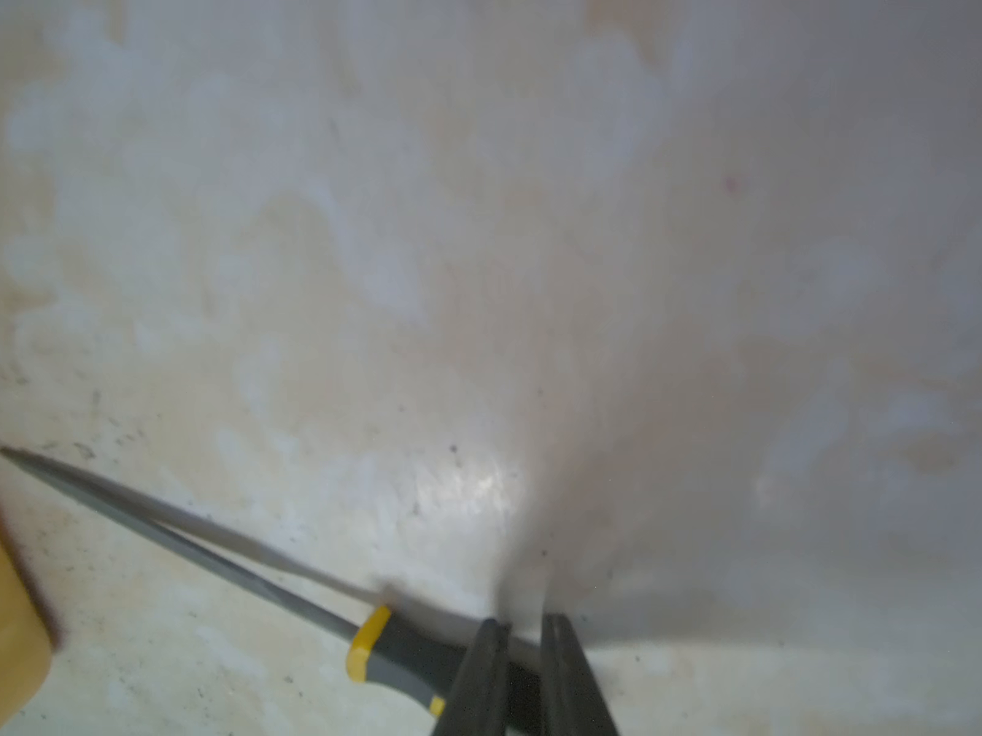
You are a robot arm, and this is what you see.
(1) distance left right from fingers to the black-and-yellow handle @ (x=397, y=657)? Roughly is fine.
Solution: 3 cm left.
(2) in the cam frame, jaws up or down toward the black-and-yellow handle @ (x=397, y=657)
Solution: Down, in the camera frame.
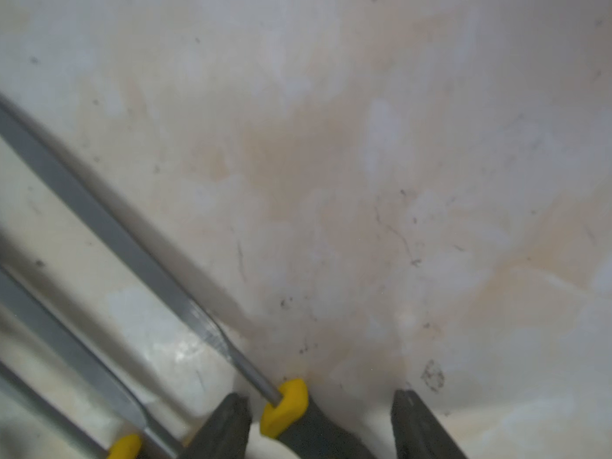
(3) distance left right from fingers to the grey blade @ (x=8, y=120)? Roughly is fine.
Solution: 8 cm left.
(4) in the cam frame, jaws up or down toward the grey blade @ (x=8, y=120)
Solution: Up, in the camera frame.
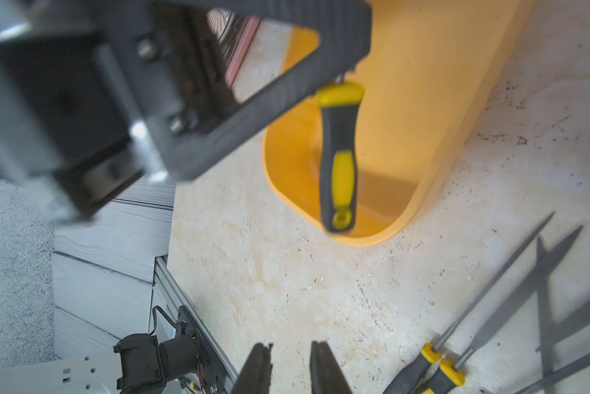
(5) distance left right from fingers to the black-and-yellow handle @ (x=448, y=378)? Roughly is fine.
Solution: 11 cm right.
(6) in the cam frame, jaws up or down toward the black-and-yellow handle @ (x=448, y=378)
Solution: Down, in the camera frame.
